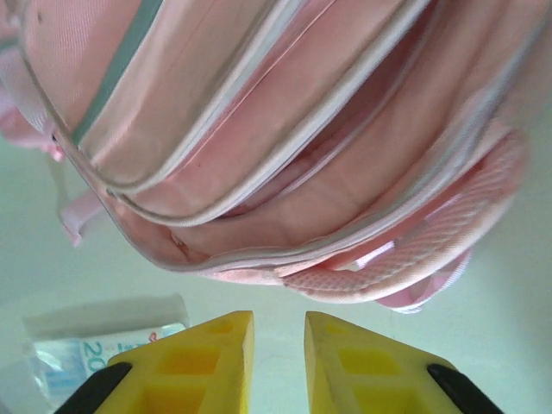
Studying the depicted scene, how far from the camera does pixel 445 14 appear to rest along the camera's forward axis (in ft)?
0.443

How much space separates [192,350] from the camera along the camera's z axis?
0.072m

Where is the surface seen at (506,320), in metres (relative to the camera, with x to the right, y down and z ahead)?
(0.138, 0.068, 0.200)

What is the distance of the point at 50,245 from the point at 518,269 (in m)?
0.411

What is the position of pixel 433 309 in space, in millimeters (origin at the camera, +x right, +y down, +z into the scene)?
(101, 65, 215)

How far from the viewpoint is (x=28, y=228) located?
367mm

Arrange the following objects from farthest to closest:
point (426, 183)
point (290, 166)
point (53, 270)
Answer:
point (53, 270), point (290, 166), point (426, 183)

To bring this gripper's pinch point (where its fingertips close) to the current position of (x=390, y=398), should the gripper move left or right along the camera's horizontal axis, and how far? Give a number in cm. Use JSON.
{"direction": "right", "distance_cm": 1.9}

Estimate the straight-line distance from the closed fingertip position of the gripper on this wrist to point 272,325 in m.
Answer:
0.175

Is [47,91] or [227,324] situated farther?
[47,91]

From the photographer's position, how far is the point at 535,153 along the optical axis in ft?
0.617

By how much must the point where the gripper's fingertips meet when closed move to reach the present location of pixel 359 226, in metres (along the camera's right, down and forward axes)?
(0.038, -0.025, 0.063)

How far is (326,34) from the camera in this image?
12.5 centimetres

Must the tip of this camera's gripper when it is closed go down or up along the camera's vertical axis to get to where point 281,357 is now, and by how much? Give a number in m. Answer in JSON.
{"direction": "down", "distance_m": 0.082}

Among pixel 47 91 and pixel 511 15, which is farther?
pixel 47 91

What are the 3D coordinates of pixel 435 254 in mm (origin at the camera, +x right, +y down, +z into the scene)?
(75, 22, 156)

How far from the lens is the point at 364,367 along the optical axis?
0.239 feet

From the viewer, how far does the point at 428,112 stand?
0.142 meters

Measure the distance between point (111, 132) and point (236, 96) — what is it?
7.3 cm

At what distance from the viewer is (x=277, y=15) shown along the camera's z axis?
0.124m

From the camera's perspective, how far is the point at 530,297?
0.637 ft

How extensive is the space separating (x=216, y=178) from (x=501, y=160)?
130mm

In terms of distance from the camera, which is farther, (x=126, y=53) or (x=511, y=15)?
(x=126, y=53)

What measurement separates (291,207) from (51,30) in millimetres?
166

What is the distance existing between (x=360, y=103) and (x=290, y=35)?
0.155ft

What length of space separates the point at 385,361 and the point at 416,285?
160 mm

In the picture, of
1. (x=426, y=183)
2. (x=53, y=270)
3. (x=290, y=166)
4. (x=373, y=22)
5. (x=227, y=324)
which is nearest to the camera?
(x=227, y=324)
